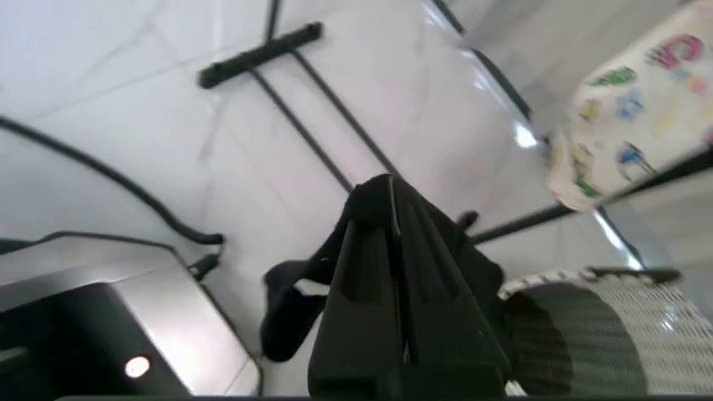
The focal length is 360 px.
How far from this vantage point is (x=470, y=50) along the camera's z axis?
127.2 centimetres

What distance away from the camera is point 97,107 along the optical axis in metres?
0.802

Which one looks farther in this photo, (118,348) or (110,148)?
(110,148)

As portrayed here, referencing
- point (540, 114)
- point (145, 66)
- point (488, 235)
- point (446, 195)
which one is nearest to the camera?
point (488, 235)

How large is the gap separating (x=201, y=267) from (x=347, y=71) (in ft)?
2.400

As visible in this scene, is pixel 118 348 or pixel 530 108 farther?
pixel 530 108

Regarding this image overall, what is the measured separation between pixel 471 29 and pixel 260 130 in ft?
2.668

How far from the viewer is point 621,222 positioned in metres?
1.214

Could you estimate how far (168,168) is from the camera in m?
0.815

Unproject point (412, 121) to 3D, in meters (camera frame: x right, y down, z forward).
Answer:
(0.180, -0.243, 1.103)

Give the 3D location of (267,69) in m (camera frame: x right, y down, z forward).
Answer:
(-0.233, -0.361, 0.986)

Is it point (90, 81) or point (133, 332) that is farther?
point (90, 81)

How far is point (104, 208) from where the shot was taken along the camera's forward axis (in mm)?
746

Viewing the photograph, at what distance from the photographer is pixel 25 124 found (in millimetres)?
742

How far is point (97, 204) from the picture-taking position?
2.443 ft

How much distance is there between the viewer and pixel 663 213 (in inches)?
43.25

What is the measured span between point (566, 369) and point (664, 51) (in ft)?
2.434

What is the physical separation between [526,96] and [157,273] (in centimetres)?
123.3

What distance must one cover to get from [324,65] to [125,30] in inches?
19.93

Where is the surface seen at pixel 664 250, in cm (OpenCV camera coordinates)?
(100.4, 15.5, 115.7)

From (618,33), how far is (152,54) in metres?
1.237

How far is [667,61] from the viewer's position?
0.390m

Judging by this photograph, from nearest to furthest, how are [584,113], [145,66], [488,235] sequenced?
[584,113] → [488,235] → [145,66]
